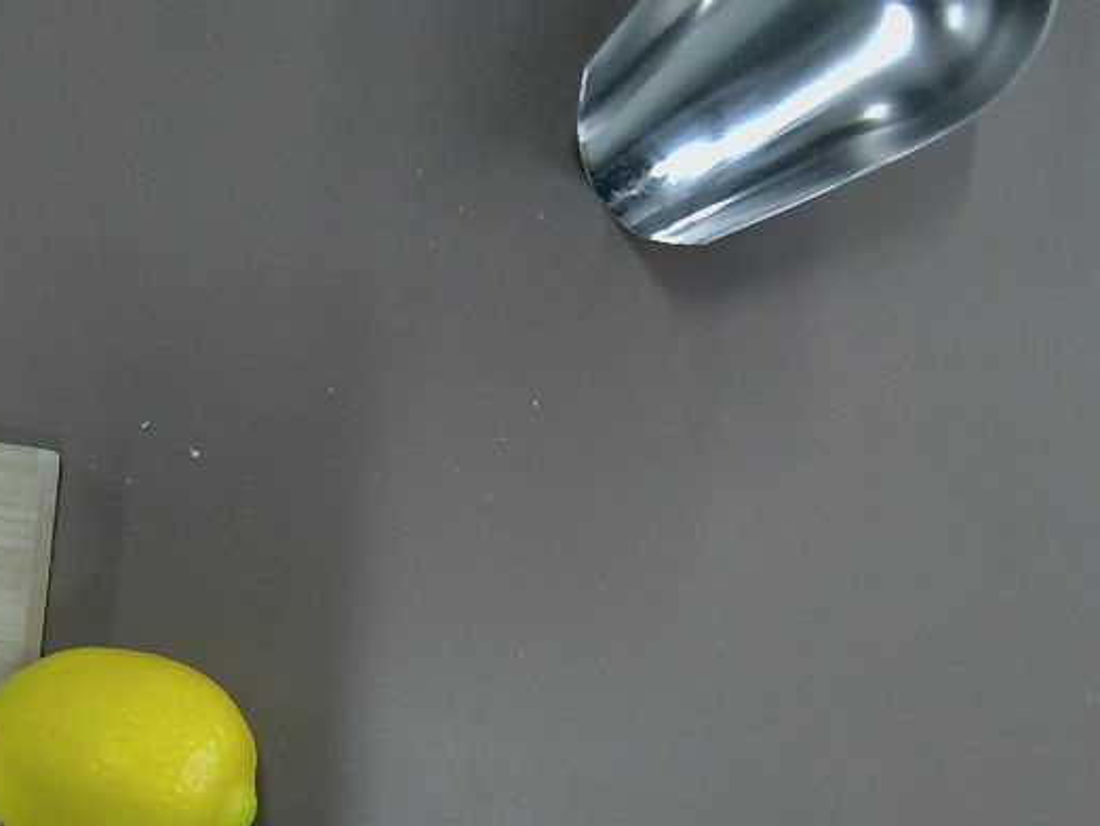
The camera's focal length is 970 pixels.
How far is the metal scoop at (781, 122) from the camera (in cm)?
29.8
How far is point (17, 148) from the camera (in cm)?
33.4
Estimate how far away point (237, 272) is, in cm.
33.7
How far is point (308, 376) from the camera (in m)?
0.339
